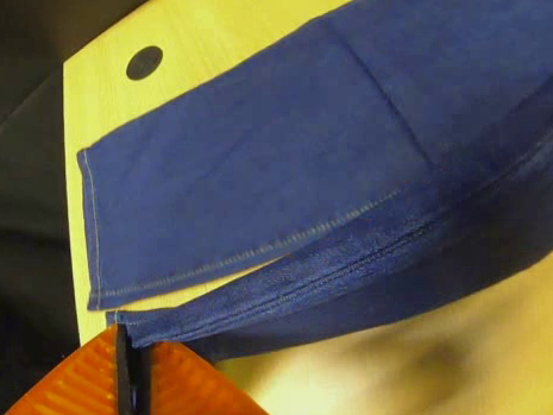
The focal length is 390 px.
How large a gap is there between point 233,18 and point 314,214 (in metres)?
0.281

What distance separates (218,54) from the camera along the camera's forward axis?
14.80 inches

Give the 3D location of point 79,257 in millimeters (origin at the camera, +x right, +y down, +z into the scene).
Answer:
(-194, 61, 342)

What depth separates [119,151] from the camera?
368mm

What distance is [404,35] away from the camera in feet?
0.975

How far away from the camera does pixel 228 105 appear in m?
0.340

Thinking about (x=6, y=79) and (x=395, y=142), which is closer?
(x=395, y=142)

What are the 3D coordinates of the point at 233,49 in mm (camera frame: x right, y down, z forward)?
(-36, -188, 371)

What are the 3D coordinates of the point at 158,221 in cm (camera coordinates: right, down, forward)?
(-10.2, 1.5, 31.9)

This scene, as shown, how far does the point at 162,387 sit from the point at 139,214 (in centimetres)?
25.5

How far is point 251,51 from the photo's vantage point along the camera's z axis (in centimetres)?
36.0

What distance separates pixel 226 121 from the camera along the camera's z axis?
1.096ft

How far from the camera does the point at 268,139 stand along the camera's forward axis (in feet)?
1.024

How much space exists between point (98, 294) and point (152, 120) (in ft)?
0.679

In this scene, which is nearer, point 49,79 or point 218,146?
point 218,146

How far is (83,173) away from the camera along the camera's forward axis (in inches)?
14.95

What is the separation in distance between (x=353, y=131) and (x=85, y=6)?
0.396m

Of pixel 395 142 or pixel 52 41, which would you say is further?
pixel 52 41

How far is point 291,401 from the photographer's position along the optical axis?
0.235 meters

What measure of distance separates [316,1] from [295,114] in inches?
6.54

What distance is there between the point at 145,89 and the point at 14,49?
0.232 meters
